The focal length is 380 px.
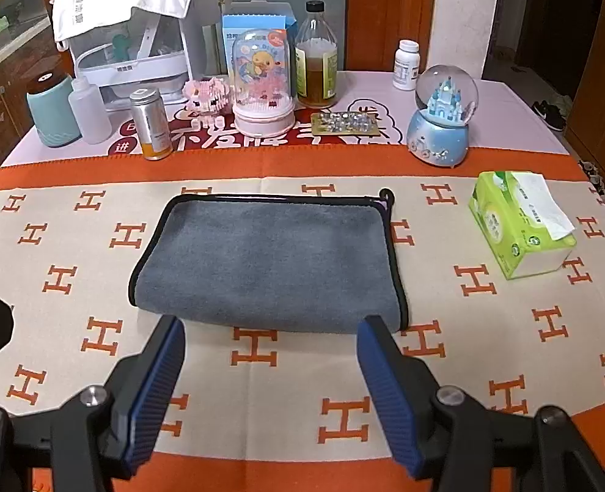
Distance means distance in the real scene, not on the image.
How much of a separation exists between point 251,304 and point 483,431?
1.062 feet

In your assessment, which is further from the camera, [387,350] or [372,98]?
[372,98]

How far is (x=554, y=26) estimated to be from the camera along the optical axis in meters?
2.214

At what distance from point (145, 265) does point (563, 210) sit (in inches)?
24.06

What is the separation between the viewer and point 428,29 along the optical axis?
2.301 ft

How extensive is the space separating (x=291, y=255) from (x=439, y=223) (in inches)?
8.10

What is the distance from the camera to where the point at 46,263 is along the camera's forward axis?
0.425 meters

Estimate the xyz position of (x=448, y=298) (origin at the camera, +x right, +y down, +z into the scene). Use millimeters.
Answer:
(169, 61, 405)

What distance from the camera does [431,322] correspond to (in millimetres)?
385

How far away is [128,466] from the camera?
68mm

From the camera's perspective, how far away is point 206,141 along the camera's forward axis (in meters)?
0.595

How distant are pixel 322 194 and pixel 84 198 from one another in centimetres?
36.8

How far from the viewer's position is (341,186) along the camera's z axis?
0.522m

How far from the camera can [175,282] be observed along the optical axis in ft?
1.272

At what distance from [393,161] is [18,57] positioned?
39.67 inches

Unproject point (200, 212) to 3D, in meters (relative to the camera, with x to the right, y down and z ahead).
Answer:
(-0.132, -0.043, 0.472)

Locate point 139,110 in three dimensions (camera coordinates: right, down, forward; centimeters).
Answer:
(-24.4, -20.3, 49.9)

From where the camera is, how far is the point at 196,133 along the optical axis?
2.010 feet

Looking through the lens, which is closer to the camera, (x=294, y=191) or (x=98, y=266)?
(x=98, y=266)

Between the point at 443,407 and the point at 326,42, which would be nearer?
the point at 443,407

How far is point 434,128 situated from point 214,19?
51.7cm

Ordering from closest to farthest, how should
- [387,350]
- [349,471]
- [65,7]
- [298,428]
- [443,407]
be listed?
1. [443,407]
2. [387,350]
3. [349,471]
4. [298,428]
5. [65,7]

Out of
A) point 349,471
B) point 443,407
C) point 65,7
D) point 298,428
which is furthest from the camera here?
point 65,7
